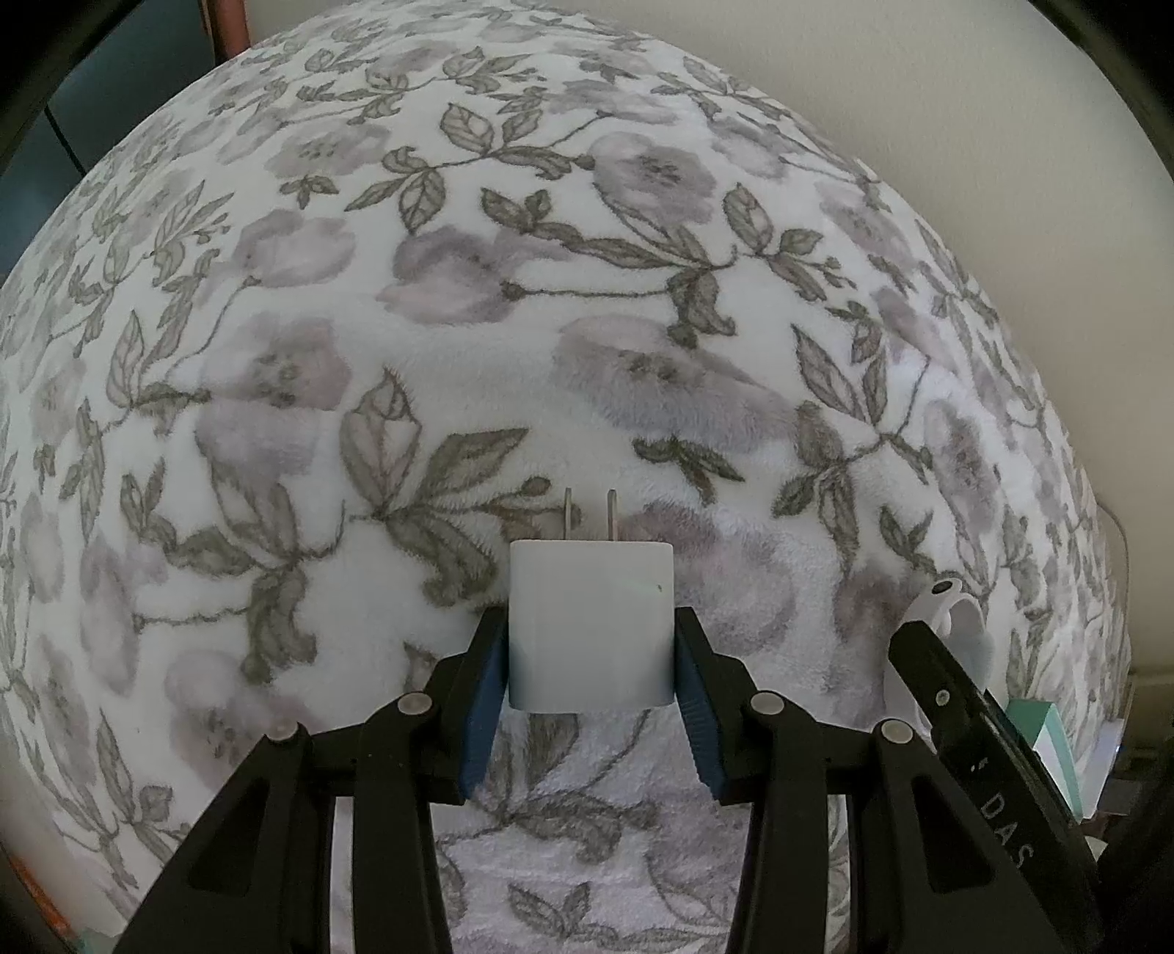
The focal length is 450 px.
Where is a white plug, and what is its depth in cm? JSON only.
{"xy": [588, 604], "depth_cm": 10.7}
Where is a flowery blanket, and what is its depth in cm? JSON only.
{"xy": [425, 269], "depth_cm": 14.4}
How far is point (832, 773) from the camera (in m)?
0.063
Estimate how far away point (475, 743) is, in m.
0.074
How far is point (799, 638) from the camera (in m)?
0.139
